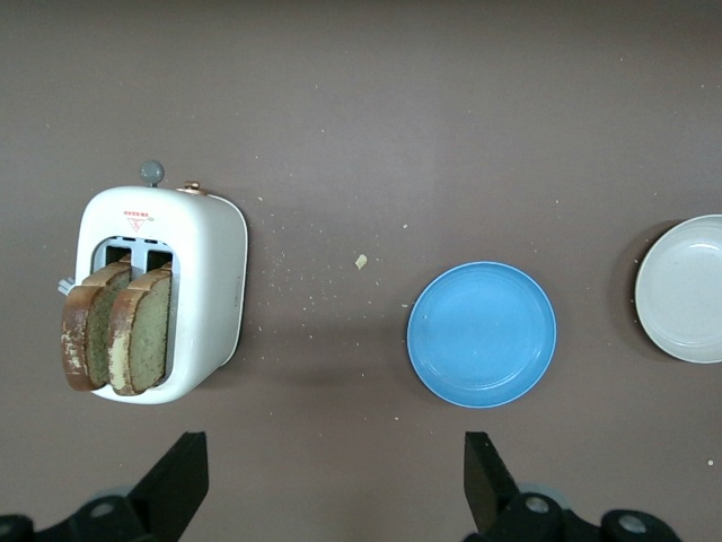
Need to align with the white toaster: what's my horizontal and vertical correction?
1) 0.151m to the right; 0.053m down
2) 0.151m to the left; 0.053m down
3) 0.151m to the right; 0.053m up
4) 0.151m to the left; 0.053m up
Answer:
4
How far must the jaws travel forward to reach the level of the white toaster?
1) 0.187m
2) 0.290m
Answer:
2
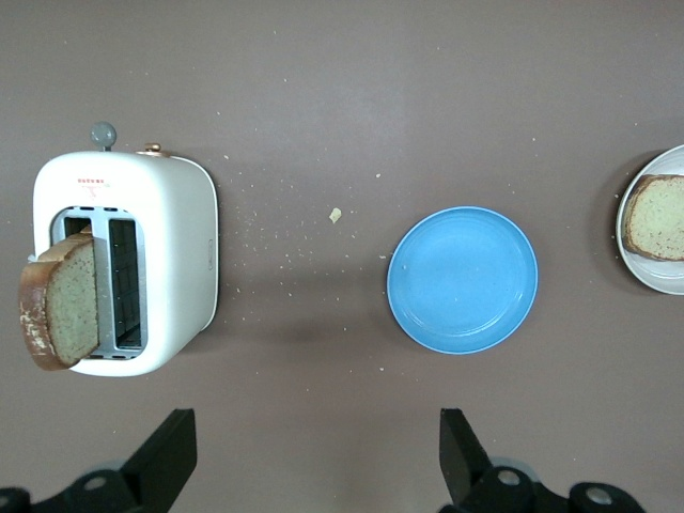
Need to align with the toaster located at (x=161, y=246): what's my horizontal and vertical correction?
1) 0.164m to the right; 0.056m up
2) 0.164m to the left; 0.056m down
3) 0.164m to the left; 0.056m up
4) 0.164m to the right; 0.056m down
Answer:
3
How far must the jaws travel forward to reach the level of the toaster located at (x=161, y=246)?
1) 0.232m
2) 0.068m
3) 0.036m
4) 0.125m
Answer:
1
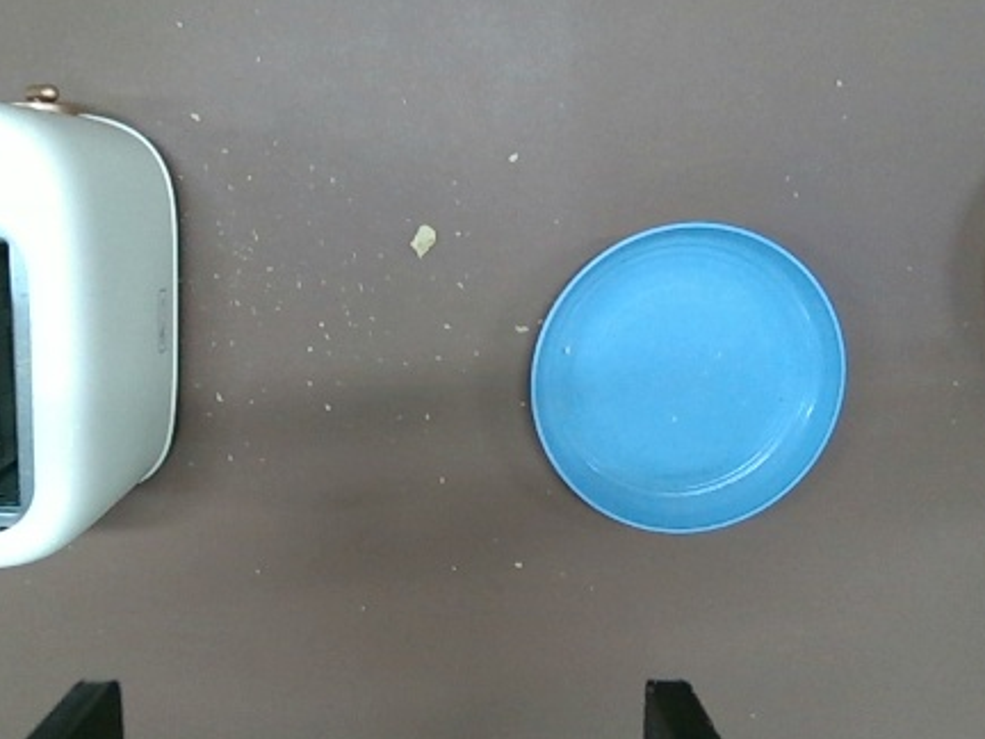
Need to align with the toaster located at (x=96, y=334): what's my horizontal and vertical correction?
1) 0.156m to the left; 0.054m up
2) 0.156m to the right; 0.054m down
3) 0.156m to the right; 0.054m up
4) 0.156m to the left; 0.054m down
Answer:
1
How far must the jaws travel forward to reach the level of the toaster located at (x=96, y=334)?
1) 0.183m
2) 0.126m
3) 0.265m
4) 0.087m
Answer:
3
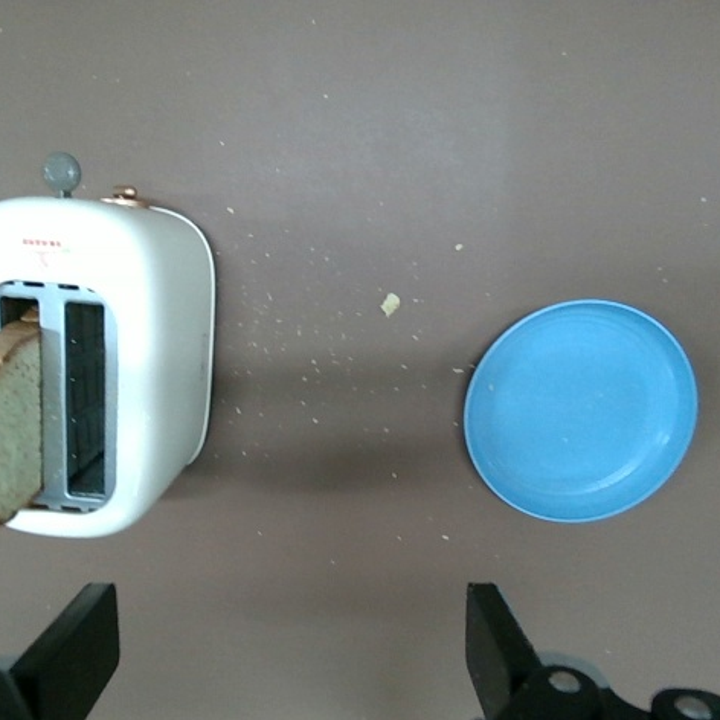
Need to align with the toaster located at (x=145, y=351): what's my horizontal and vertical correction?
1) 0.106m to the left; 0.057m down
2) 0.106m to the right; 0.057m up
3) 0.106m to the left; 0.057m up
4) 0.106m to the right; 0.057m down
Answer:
3
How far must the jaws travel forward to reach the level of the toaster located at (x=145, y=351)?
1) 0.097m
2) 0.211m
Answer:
2
